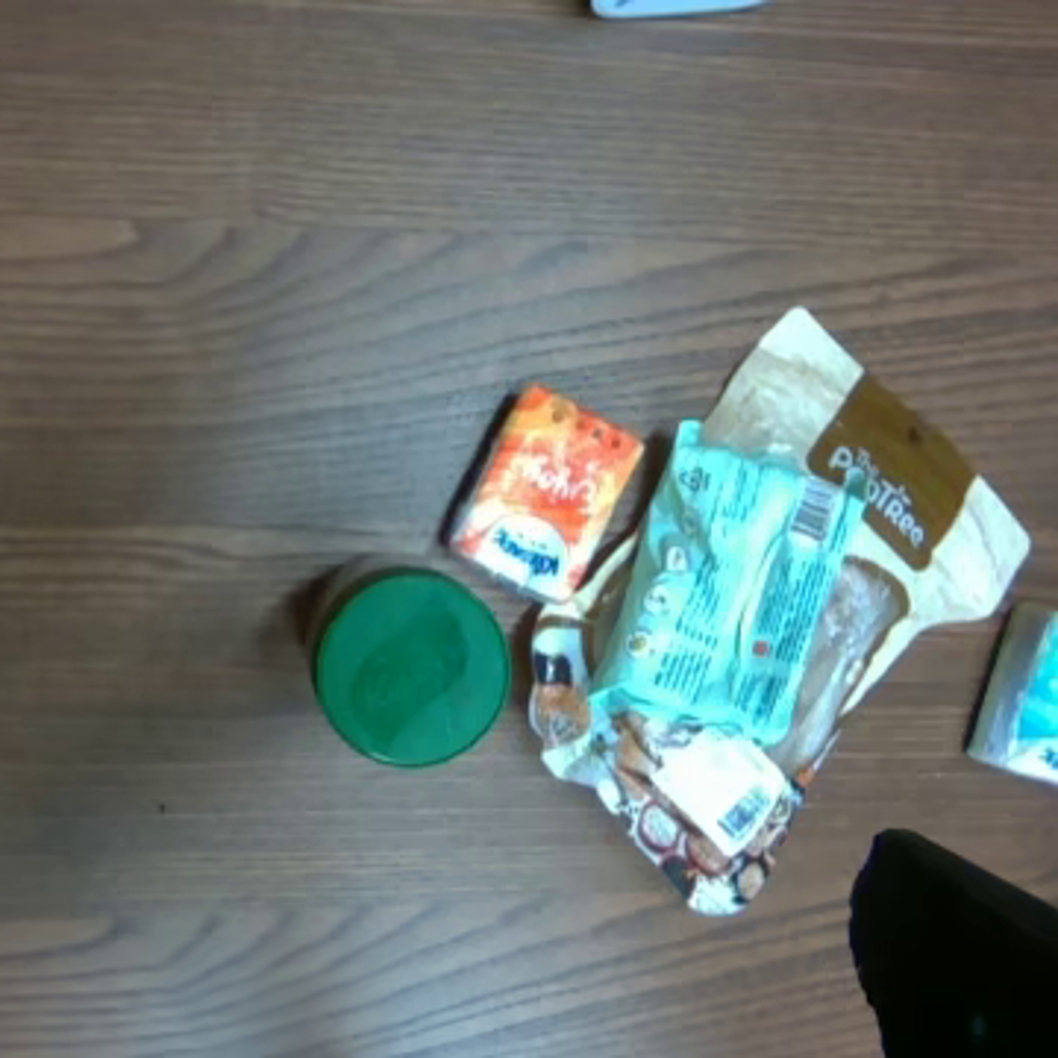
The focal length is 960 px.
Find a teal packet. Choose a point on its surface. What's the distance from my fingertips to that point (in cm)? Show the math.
Where the fingertips would meet: pixel (394, 869), depth ~ 9.5 cm
Teal packet: pixel (747, 527), depth ~ 37.3 cm
Forward = object depth - fingertip depth = 37.3 - 9.5 = 27.8 cm
Right of the fingertips ~ 13.5 cm
Down from the fingertips ~ -3.5 cm
Total distance = sqrt(forward**2 + right**2 + down**2) = sqrt(27.8**2 + 13.5**2 + (-3.5)**2) = 31.1 cm
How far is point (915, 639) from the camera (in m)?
0.432
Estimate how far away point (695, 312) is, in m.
0.412
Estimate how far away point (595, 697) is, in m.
0.376
